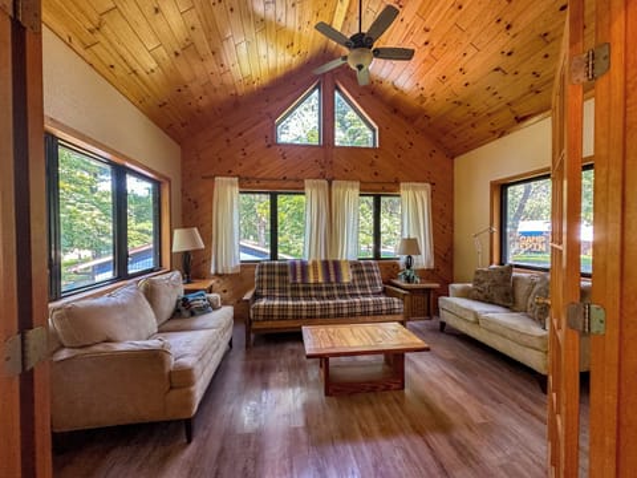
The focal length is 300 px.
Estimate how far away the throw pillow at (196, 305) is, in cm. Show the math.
Edges: (176, 310), (210, 301)
True size ≈ 36.0 cm
Size in the image = √((210 − 176)² + (310 − 301)²) = 35 px
Depth = focal length × true size ÷ size in the image = 300 × 36.0 ÷ 35 = 308.6 cm
